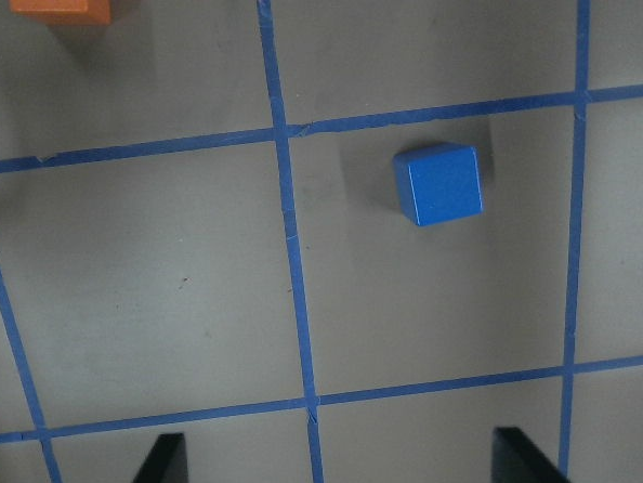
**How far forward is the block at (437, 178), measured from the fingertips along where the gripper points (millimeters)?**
209

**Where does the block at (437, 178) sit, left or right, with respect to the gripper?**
right

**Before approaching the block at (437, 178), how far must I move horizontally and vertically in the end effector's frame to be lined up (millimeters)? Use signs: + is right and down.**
[86, -93]

